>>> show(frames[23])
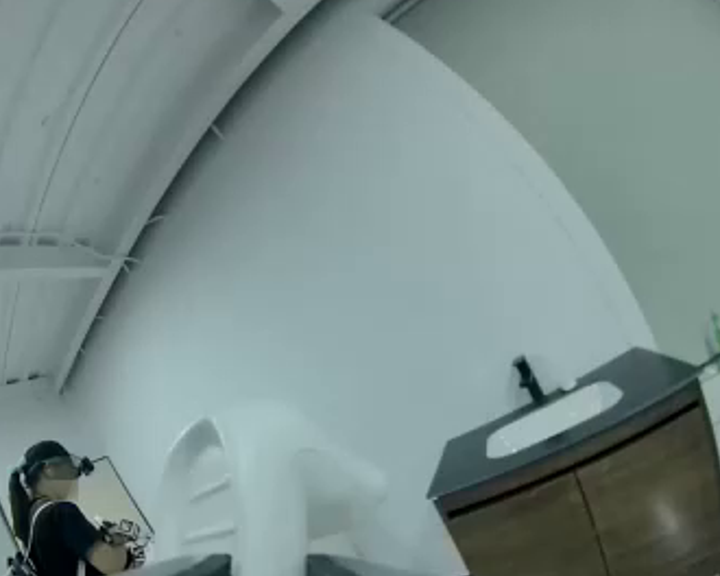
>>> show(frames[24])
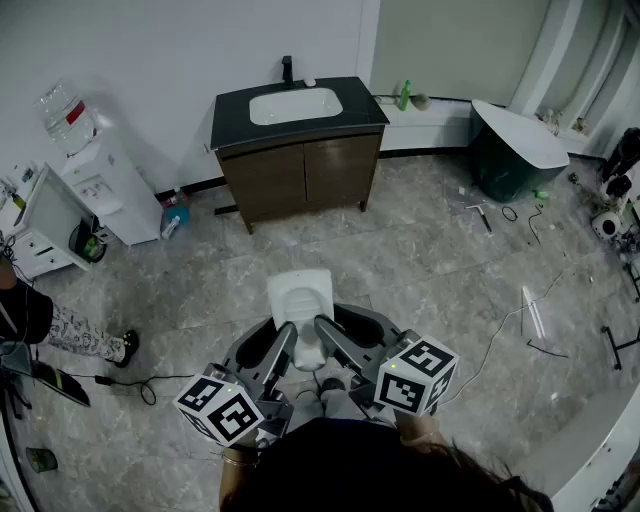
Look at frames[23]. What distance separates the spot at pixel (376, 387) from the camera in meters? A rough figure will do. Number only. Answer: 1.4
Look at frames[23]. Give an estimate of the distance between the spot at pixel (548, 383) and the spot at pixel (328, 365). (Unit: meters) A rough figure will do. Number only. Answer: 0.9
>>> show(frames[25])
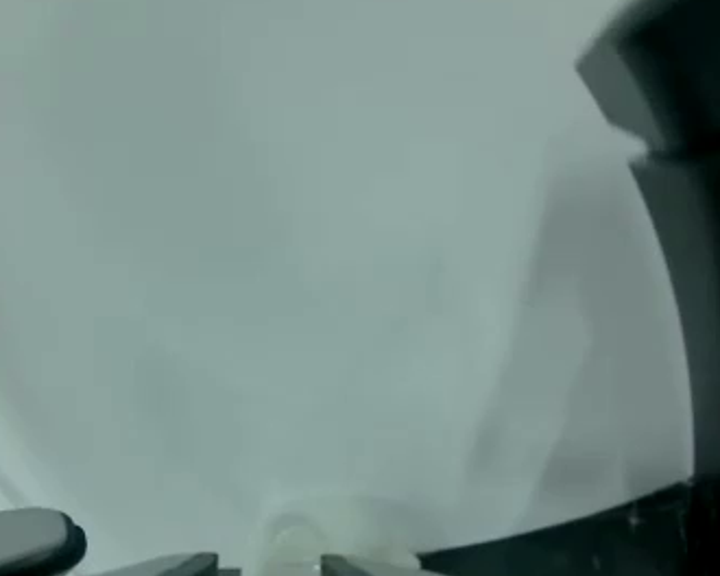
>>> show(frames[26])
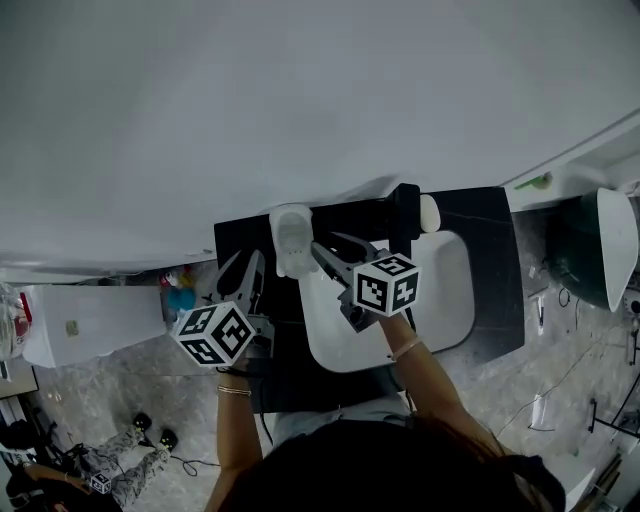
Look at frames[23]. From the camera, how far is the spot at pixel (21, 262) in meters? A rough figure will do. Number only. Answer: 1.3
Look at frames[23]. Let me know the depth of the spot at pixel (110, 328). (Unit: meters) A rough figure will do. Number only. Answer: 2.1
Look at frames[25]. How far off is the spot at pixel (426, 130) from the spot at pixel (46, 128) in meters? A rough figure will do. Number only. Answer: 0.2
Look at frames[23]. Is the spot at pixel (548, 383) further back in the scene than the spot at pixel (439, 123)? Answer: nope
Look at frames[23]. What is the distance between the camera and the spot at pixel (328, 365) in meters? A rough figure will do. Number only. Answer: 1.4
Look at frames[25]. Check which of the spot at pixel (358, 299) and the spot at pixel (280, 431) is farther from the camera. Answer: spot at pixel (280, 431)
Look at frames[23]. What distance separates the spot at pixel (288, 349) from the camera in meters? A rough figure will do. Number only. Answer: 1.5
